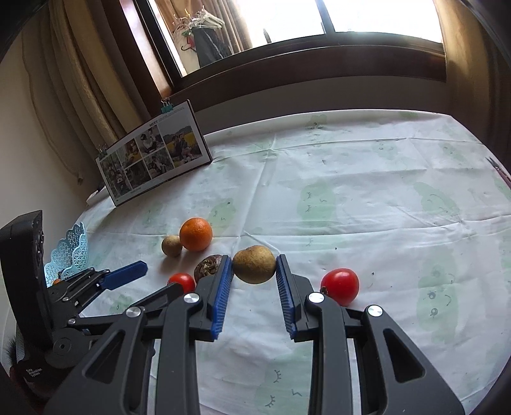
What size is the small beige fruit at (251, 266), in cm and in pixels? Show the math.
Physical size ≈ 2.6 cm
Edge pixels: (234, 273), (274, 257)
Size in the image = √((274 - 234)² + (273 - 257)²) = 43 px
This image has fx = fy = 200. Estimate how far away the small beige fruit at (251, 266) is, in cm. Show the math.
Distance = focal length · physical size / size in the image = 200 · 2.6 / 43 = 12.1 cm
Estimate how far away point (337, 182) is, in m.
0.225
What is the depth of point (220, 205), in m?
0.265
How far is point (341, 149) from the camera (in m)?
0.272
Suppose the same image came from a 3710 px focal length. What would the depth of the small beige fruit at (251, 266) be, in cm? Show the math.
Distance = focal length · physical size / size in the image = 3710 · 2.6 / 43 = 224.3 cm
